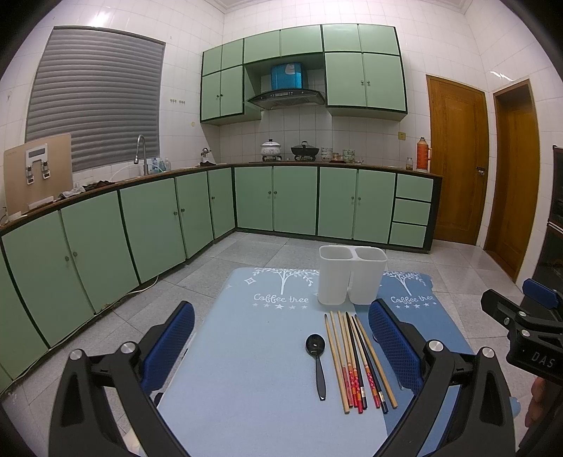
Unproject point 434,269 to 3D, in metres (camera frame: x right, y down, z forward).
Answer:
(1.354, 0.265, 1.547)

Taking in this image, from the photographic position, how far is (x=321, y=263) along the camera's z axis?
452mm

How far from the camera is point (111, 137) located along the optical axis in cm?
127.3

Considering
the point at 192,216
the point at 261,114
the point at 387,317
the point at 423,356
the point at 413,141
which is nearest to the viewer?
the point at 423,356

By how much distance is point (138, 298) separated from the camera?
123.8 centimetres

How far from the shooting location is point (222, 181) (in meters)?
2.121

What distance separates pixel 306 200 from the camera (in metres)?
2.089

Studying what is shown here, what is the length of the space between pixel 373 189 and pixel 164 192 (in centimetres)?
175.2

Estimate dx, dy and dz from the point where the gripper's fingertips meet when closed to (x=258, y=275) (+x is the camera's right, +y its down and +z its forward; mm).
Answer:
(-65, 68, 478)

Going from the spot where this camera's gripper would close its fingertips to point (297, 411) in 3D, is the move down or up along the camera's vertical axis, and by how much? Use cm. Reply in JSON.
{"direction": "down", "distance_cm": 21.6}

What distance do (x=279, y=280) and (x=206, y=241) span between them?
1.552 metres

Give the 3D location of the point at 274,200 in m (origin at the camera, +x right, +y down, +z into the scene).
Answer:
(-0.072, -0.402, 2.209)

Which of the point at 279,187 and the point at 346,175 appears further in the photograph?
the point at 279,187

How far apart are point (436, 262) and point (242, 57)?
2.995 meters

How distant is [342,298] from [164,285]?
1399mm

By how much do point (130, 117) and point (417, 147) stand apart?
2743mm

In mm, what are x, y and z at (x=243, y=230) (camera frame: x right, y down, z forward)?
(-448, -102, 2501)

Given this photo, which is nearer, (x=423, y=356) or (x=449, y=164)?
(x=423, y=356)

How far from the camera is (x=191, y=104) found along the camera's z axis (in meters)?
2.077

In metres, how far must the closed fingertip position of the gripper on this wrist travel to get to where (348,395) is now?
0.261

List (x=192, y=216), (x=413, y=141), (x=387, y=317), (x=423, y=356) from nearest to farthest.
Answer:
1. (x=423, y=356)
2. (x=387, y=317)
3. (x=192, y=216)
4. (x=413, y=141)

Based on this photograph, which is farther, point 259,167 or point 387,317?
point 259,167

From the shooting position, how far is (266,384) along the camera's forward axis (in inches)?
11.30

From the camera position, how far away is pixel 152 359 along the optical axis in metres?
0.064

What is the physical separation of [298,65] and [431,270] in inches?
96.76

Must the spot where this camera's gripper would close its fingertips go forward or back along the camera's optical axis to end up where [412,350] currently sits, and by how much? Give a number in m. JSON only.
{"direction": "back", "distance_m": 0.064}

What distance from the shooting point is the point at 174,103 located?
1.833 metres
